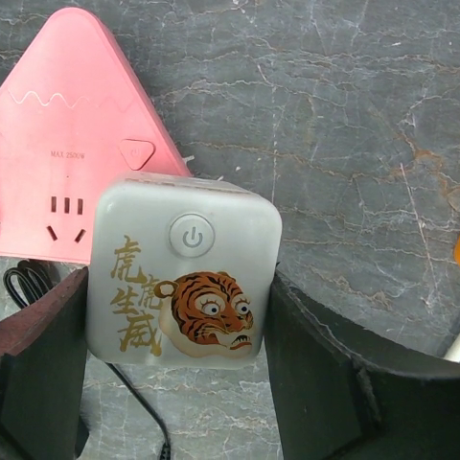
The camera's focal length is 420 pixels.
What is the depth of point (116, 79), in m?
0.182
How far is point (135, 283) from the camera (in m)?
0.122
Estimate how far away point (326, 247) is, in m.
0.231
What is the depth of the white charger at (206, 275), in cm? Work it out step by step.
Physical size ≈ 5.4 cm
Edge pixels: (90, 263), (270, 283)
Size in the image = √((270 - 90)² + (283 - 263)²) = 181 px
Depth = focal length · physical size / size in the image = 420 · 5.4 / 181 = 12.5 cm
